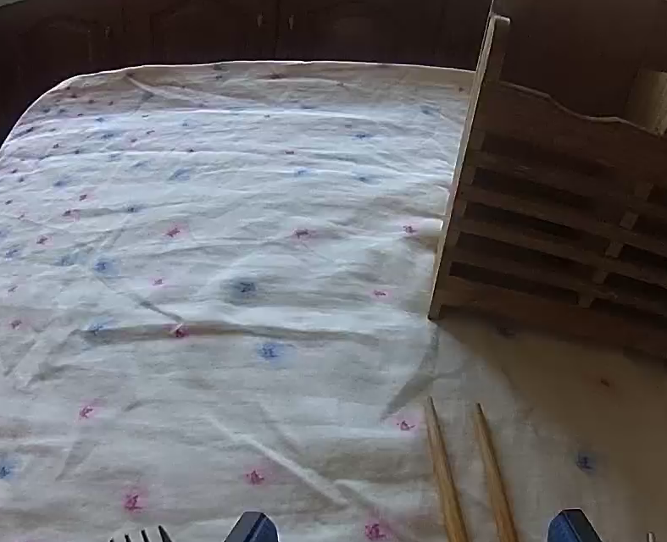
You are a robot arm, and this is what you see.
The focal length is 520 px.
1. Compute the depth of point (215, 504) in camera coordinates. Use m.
approx. 0.16 metres
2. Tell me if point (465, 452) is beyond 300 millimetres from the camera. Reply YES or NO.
NO
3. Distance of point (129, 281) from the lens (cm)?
approx. 24 centimetres
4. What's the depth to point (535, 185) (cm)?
approx. 19 centimetres
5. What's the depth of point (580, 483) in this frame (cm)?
approx. 17 centimetres
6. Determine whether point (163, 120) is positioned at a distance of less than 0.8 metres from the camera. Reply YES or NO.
YES
